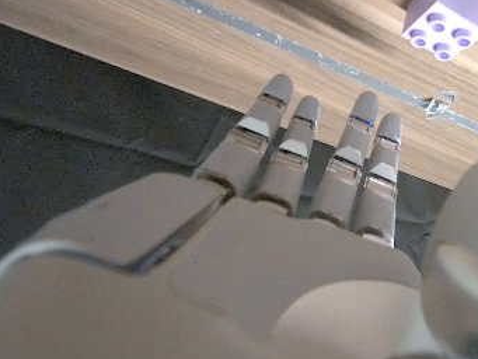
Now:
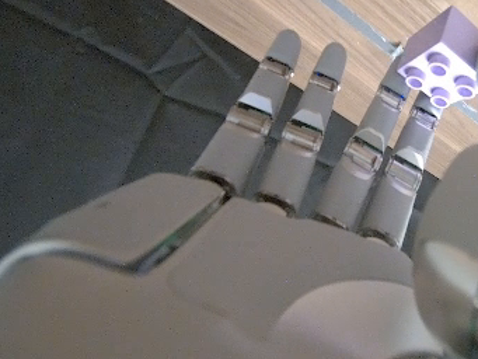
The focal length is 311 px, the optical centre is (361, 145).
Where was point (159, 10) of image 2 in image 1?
[195, 107]
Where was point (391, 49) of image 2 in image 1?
[424, 104]
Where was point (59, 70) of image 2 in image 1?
[119, 182]
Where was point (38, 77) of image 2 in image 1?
[103, 193]
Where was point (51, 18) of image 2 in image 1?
[107, 138]
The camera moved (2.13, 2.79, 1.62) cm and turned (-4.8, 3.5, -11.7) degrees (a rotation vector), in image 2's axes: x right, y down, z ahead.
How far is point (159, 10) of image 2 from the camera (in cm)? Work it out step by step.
Match in image 1: (195, 107)
Lens distortion: small, but non-square pixels can throw off triangulation
Depth ≈ 43.1 cm
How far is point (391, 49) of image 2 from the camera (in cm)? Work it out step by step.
Match in image 1: (424, 104)
Lens distortion: small, but non-square pixels can throw off triangulation
Depth ≈ 27.0 cm
